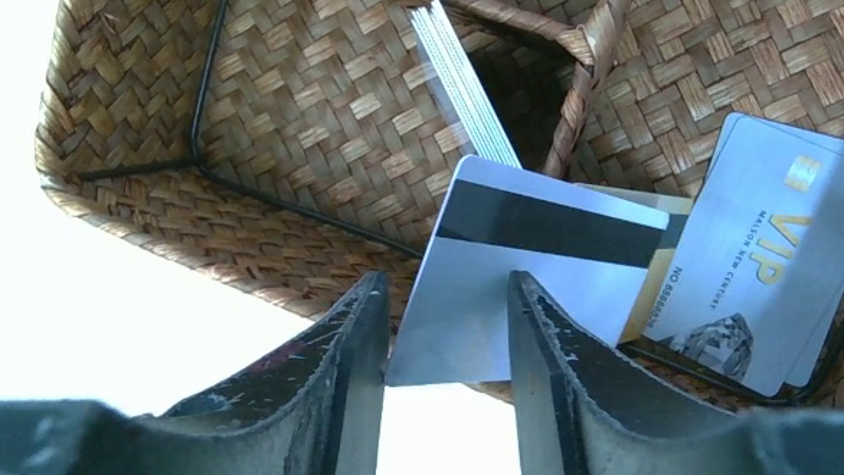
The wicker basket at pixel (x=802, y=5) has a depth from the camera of 20.0 cm.
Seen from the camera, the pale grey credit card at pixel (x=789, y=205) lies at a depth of 20.5 cm.
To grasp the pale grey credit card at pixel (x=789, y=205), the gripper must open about 5.2 cm.
